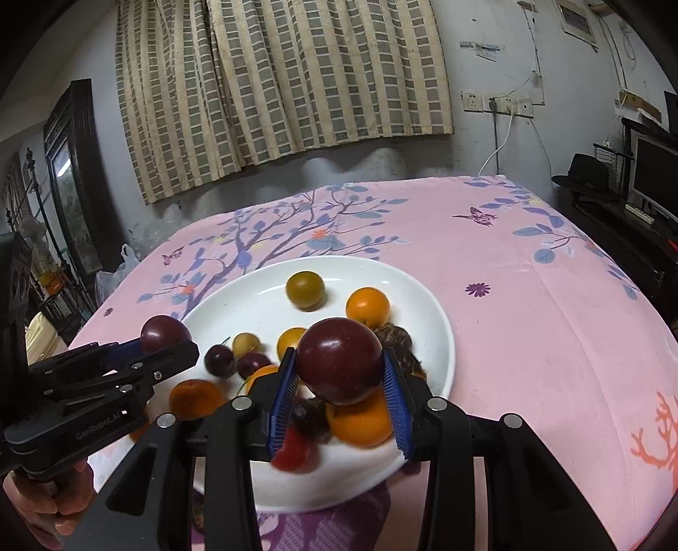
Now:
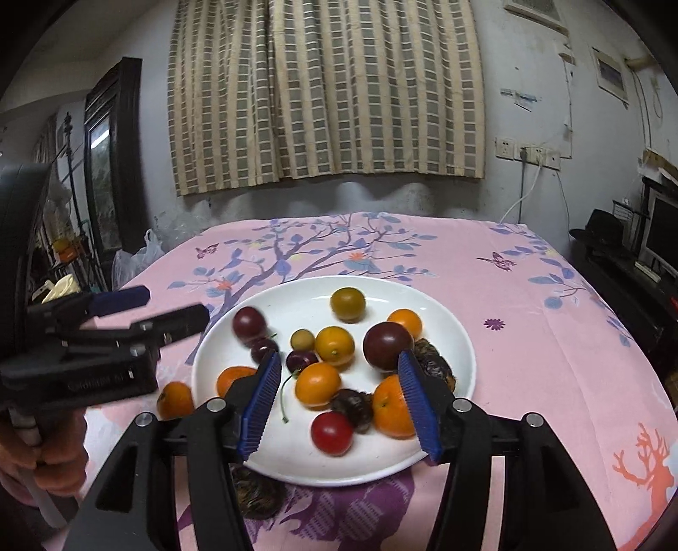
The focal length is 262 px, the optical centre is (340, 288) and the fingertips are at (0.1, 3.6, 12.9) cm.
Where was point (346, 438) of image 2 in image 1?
[300, 454]
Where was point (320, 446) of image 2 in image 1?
[275, 463]
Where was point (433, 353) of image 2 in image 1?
[400, 339]
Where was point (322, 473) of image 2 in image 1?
[283, 493]
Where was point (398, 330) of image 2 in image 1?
[342, 329]
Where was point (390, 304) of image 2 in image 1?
[353, 282]
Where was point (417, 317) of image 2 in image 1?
[381, 295]
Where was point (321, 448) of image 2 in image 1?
[276, 465]
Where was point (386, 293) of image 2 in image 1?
[349, 271]
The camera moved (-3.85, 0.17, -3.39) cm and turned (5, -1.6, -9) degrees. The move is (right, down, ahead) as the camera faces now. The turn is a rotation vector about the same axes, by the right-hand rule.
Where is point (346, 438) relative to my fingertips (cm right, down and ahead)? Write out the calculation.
In image 1: (300, 454)
Lens distortion: too large to triangulate
Depth by eye: about 15.1 cm
Right of the camera: about 0.4 cm
Down from the camera: about 9.8 cm
From the fingertips = (right, down, depth) - fingertips = (0.4, 9.8, 15.1) - (0.1, 3.6, 12.9) = (0.3, 6.2, 2.2) cm
Between the fingers? no
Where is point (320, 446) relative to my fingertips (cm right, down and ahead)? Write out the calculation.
In image 1: (275, 463)
Lens distortion: too large to triangulate
Depth by eye: about 15.1 cm
Right of the camera: about -1.3 cm
Down from the camera: about 10.4 cm
From the fingertips = (right, down, depth) - fingertips = (-1.3, 10.4, 15.1) - (0.1, 3.6, 12.9) = (-1.4, 6.8, 2.2) cm
Between the fingers? no
